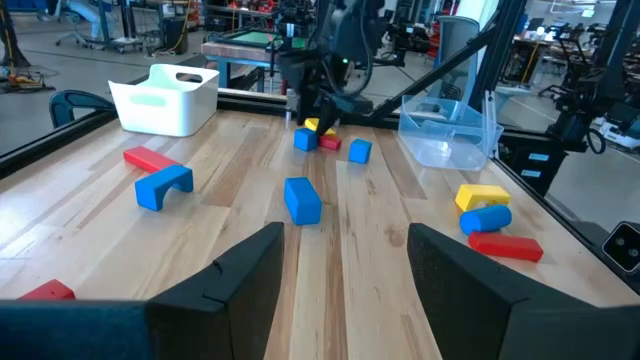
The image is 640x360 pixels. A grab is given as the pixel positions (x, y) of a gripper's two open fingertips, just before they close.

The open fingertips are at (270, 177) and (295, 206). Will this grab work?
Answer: No

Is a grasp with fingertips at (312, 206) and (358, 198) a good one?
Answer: No

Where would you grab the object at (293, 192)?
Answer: [[270, 206], [330, 206]]

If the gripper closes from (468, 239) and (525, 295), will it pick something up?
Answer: No

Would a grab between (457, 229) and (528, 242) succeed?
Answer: No

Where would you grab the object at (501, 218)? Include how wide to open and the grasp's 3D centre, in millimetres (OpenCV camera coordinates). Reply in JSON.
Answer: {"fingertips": [[457, 228], [515, 228]], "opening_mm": 83, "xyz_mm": [208, 58, 407]}

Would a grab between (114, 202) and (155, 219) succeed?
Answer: No

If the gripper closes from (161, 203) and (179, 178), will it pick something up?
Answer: No

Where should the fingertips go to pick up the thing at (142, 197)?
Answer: [[130, 191], [199, 194]]

